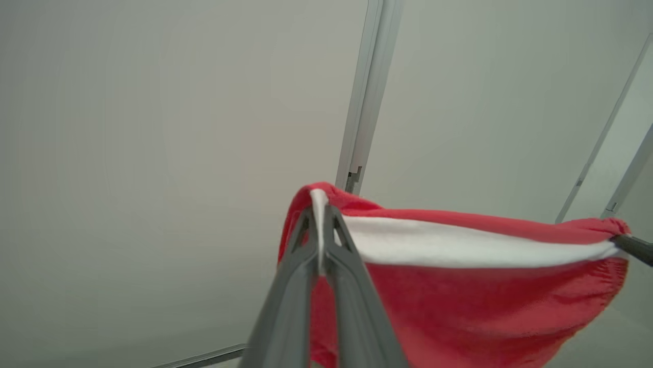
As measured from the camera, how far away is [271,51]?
34.8cm

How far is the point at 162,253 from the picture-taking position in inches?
15.20

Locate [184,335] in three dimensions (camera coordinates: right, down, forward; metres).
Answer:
(-0.259, 0.288, 0.459)

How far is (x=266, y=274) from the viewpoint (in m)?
0.49

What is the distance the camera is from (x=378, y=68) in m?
0.44

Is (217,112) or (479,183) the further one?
(479,183)

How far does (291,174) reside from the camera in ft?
1.42

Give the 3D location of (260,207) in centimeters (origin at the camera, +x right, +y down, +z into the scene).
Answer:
(-10.9, 4.8, 43.1)

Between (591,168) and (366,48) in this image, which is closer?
(366,48)

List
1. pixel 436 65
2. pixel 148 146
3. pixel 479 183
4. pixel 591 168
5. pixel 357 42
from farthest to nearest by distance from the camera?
1. pixel 591 168
2. pixel 479 183
3. pixel 436 65
4. pixel 357 42
5. pixel 148 146

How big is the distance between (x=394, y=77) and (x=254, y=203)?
0.33 meters

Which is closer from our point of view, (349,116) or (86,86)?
(86,86)

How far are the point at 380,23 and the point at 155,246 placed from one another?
502mm

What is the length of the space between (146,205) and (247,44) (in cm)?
26.2

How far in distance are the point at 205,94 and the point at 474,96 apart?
54.8 centimetres

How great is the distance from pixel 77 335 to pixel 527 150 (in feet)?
3.58

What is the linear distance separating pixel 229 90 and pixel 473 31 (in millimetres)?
487

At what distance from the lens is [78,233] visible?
1.064ft

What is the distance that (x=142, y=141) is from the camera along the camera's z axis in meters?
0.32

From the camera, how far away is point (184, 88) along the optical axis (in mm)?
319

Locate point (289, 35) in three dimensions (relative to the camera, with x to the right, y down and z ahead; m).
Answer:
(-0.050, -0.204, 0.351)

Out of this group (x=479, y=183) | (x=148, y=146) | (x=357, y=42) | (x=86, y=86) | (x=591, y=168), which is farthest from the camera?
(x=591, y=168)

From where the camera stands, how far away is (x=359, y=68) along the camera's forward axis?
1.378 feet
